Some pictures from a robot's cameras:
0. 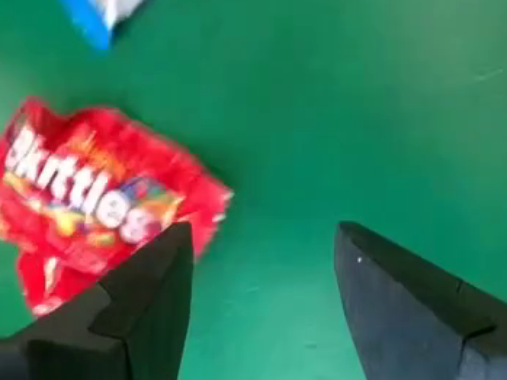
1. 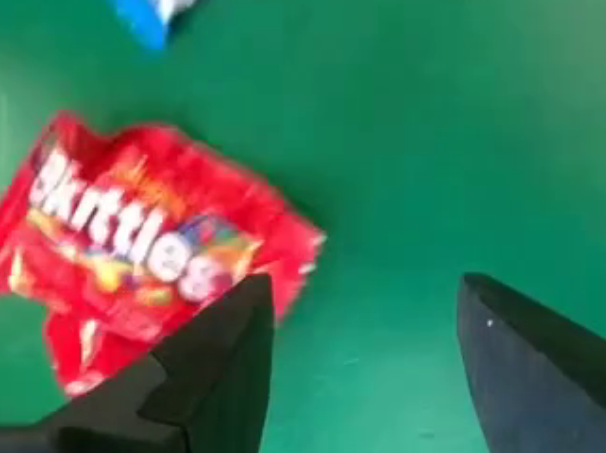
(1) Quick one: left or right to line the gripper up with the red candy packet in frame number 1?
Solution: Left
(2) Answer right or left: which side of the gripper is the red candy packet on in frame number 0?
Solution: Left
